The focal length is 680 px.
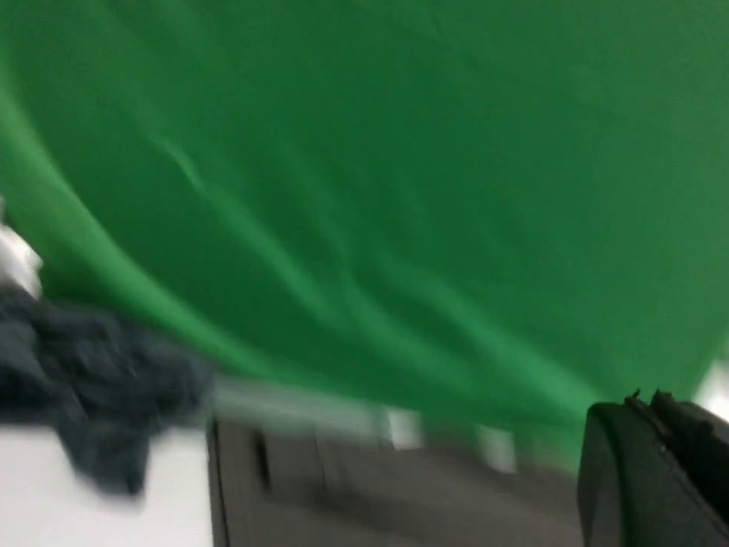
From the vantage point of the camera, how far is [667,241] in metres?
0.754

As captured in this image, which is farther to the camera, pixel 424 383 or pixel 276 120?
pixel 424 383

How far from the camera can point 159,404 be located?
0.558 meters

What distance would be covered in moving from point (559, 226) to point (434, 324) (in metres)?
0.167

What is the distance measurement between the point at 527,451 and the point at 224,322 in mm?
377

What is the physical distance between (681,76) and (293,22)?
37.8 cm

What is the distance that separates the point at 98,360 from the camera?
0.544 meters

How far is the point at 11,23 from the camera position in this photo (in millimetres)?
534

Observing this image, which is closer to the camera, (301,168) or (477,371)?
(301,168)

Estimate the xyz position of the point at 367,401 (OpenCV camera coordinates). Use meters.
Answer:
(0.004, 0.138, 0.739)

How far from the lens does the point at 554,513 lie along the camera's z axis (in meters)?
0.674

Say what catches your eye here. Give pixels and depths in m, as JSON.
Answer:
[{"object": "shirt", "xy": [401, 223], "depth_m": 0.675}]

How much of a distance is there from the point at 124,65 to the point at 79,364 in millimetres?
243

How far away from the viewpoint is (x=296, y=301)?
676 mm

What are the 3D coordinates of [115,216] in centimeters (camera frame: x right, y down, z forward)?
(-21.8, -5.0, 60.9)

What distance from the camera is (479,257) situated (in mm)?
709

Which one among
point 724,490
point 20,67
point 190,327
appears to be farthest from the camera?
point 190,327

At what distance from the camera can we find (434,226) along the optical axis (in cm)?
68.4
